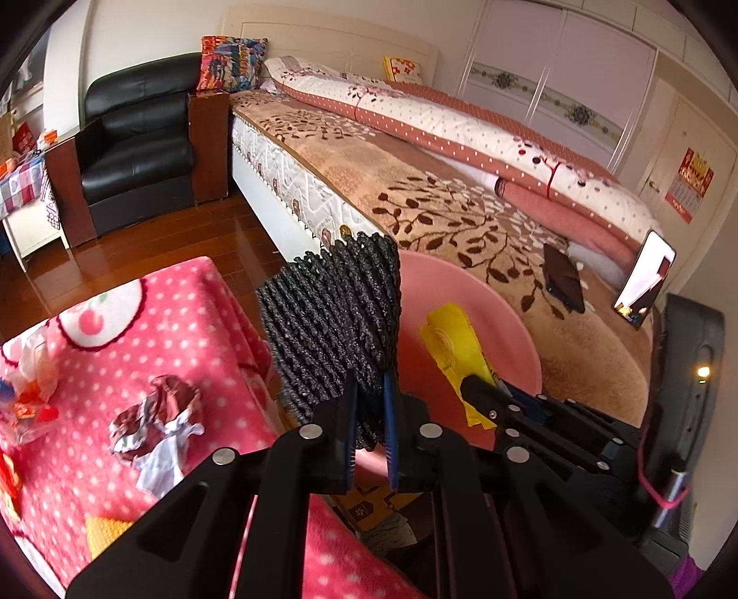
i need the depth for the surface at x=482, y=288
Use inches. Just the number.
11.5
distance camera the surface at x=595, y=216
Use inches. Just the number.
14.2
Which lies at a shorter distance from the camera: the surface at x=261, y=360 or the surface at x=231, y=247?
surface at x=261, y=360
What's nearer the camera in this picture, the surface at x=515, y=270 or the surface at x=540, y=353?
surface at x=540, y=353
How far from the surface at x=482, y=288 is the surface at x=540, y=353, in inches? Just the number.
4.3
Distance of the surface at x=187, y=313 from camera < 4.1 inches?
Nope
